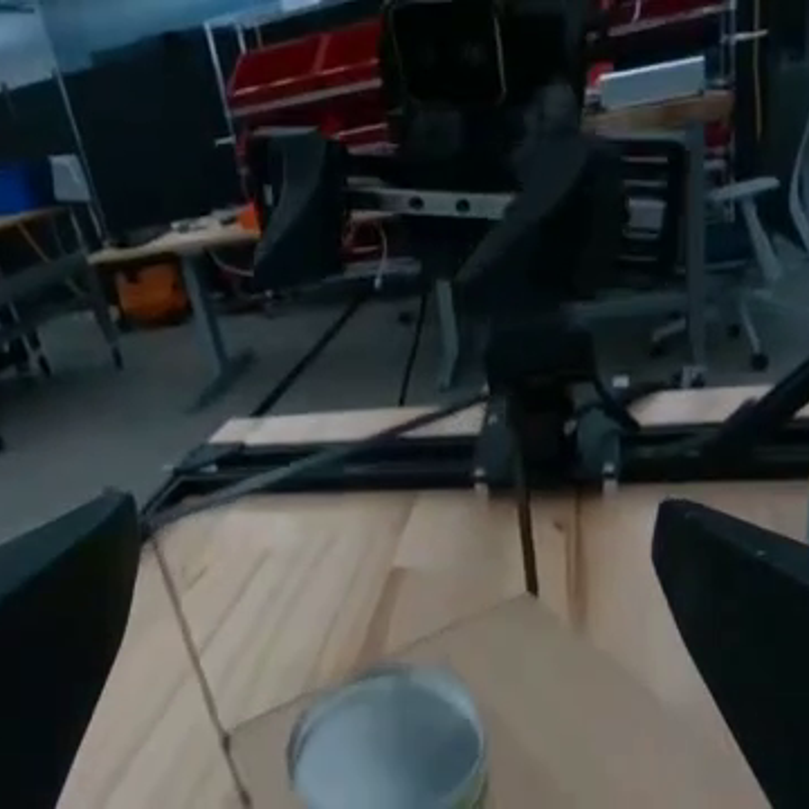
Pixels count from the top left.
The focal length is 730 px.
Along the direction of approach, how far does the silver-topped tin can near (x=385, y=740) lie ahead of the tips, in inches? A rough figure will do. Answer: Around 4 inches to go.
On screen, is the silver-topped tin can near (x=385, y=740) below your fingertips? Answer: Yes.
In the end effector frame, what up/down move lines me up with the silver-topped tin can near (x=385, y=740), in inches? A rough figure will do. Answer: 5 inches down in the wrist view.
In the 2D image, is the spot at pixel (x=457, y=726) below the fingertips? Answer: Yes.
